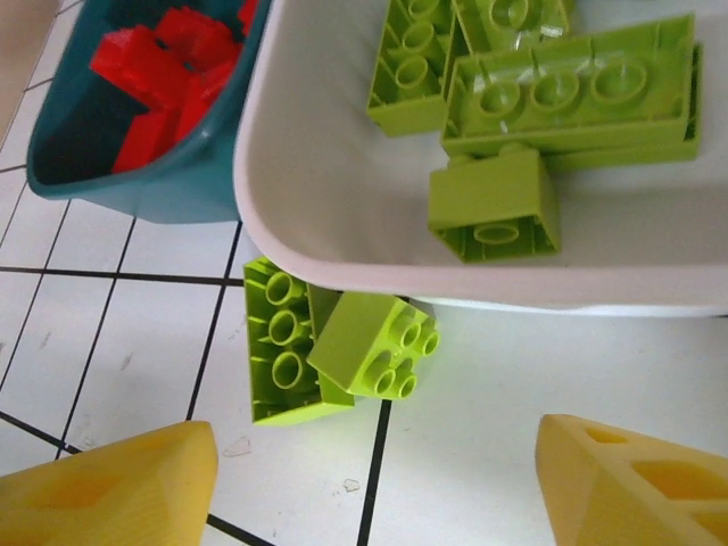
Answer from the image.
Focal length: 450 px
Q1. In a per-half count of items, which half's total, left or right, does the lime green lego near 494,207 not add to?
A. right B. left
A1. B

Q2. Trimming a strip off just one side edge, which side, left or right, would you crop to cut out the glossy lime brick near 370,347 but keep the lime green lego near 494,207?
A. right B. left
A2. B

